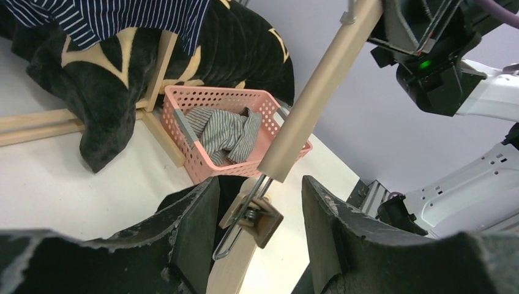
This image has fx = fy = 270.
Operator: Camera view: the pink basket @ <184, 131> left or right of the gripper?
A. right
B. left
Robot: B
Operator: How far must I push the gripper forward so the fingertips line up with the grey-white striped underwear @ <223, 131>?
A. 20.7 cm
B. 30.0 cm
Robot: B
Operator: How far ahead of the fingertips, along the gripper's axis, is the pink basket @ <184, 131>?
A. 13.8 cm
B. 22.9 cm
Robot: B
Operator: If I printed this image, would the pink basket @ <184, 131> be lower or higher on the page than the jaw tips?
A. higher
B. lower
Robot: A
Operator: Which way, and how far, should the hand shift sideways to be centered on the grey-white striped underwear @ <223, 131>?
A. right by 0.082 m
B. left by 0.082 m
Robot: B
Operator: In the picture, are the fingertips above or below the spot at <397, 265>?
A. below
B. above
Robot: B
